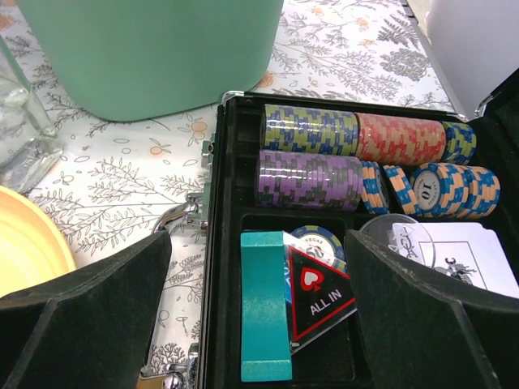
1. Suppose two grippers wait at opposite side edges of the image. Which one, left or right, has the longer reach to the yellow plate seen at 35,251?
right
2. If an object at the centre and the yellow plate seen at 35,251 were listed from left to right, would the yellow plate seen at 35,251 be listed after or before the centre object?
before
